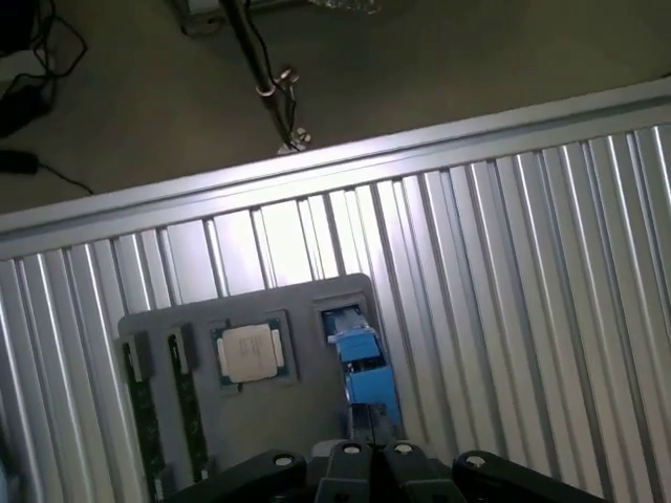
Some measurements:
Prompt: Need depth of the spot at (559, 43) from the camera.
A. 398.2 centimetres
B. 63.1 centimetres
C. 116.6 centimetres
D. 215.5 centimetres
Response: C.

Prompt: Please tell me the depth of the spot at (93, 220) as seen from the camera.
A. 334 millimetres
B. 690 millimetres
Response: A.

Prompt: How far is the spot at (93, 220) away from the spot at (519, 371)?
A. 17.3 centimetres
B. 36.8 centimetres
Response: B.

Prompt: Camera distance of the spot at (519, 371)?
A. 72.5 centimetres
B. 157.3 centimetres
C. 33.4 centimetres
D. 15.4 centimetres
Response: C.

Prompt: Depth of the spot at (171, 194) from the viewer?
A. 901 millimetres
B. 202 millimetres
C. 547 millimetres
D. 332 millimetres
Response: D.

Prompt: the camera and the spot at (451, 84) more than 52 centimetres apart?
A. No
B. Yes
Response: B.

